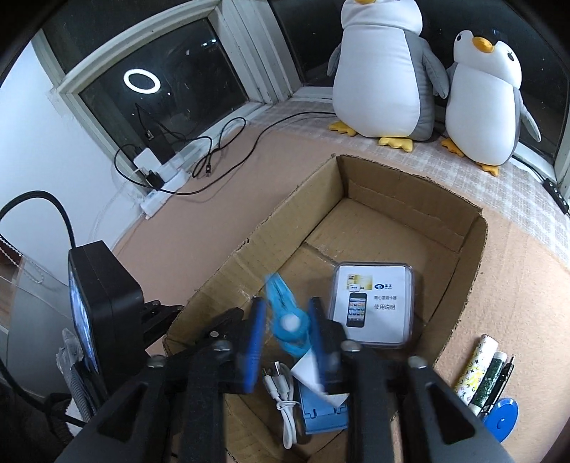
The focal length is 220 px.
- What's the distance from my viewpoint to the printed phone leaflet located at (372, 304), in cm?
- 16 cm.
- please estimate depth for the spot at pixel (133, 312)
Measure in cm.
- 8 cm.
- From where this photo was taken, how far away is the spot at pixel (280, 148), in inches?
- 15 in.
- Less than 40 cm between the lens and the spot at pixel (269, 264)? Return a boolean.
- True
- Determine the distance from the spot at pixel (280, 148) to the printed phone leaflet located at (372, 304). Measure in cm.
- 32 cm.
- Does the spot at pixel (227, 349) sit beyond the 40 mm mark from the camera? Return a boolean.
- True
